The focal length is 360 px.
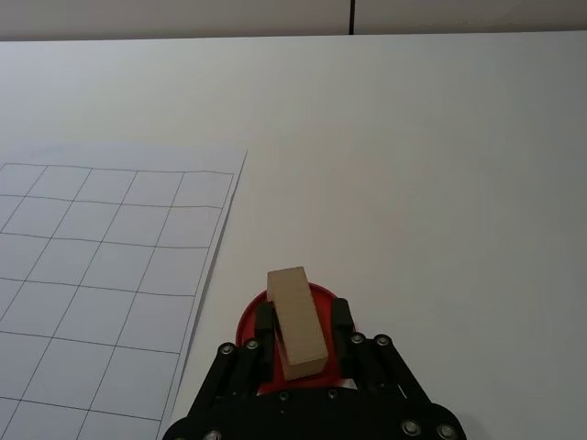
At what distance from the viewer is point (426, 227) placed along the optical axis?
0.778 ft

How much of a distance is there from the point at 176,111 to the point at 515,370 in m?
0.31

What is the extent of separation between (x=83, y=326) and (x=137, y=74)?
24.7cm

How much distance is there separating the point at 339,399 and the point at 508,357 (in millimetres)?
126

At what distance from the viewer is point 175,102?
1.059ft

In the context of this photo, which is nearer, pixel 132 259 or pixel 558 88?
pixel 132 259

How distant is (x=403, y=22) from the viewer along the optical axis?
350 mm

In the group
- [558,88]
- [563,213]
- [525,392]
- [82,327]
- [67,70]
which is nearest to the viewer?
[525,392]

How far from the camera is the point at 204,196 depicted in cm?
26.4

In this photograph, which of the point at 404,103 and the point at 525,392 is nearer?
the point at 525,392

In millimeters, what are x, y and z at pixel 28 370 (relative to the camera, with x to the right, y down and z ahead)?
(-147, 84, 201)

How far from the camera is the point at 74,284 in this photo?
0.23m

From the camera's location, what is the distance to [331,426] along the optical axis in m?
0.10

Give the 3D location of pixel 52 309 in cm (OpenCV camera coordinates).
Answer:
(-14.7, 5.5, 22.1)

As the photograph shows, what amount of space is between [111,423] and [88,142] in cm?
22.3

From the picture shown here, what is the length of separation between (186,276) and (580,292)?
9.20 inches

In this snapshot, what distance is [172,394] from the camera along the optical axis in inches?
7.45

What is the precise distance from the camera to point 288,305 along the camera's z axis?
0.536ft

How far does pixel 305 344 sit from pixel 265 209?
118mm

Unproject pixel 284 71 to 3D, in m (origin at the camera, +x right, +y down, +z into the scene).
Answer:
(-0.006, -0.139, 0.335)

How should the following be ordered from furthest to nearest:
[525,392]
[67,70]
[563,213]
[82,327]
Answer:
[67,70] → [563,213] → [82,327] → [525,392]

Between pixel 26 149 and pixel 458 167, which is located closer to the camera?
pixel 458 167

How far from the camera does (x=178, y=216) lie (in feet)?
0.84
